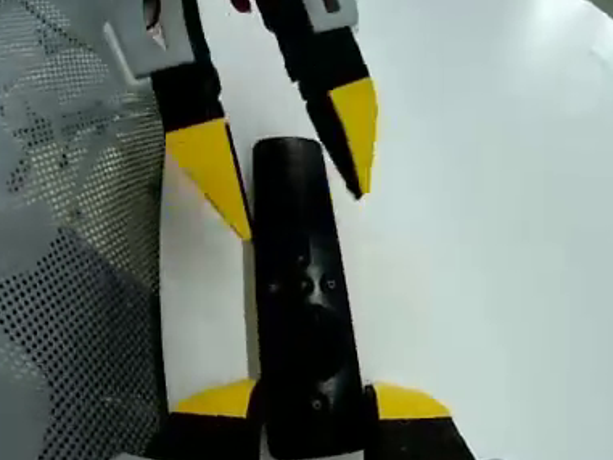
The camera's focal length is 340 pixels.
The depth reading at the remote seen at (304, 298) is 12 centimetres.
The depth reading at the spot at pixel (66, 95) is 16 centimetres.
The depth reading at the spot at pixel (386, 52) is 26 centimetres.
